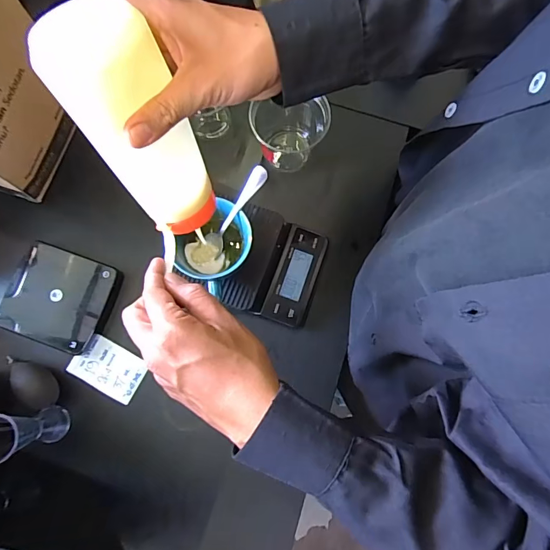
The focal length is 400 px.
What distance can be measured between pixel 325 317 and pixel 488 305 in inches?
12.37

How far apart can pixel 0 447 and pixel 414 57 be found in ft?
1.58

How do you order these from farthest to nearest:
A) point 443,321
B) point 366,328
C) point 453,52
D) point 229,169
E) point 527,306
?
point 229,169 > point 366,328 > point 453,52 > point 443,321 > point 527,306

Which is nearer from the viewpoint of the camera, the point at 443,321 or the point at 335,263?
the point at 443,321

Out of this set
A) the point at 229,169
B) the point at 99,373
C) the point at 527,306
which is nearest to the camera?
the point at 527,306

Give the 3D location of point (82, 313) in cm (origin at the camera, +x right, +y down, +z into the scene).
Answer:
(-24.1, 4.8, 50.8)

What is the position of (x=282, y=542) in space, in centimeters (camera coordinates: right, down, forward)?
(0.9, 33.7, 49.8)

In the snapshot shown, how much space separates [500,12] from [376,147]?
28.2 centimetres

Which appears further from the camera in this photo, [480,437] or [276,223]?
[276,223]

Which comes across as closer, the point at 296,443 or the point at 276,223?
the point at 296,443

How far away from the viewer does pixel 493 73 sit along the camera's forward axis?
29.5 cm

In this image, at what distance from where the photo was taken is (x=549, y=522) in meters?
0.18

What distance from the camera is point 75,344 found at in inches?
19.43

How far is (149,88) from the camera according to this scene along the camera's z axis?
0.27 m

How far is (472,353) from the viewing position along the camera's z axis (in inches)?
8.60

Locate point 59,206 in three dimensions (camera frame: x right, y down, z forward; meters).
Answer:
(-0.283, -0.090, 0.534)

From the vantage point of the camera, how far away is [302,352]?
0.51 meters

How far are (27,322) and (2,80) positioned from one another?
0.897ft

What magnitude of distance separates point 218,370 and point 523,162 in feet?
0.76

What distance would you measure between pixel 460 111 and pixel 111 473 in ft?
1.78

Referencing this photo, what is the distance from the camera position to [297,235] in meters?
0.53

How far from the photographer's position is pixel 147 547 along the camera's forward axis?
0.47m

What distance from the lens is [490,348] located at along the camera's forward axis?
207 millimetres
